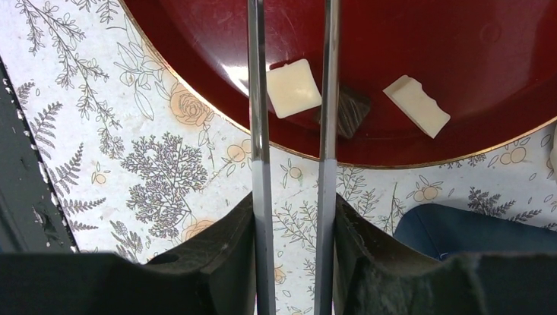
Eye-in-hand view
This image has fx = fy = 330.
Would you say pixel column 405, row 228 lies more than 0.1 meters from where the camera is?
Yep
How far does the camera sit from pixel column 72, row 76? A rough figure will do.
It's about 0.21 meters away.
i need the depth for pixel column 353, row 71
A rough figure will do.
Its depth is about 0.19 meters.
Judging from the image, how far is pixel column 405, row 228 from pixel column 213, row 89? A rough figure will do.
I get 0.15 meters.
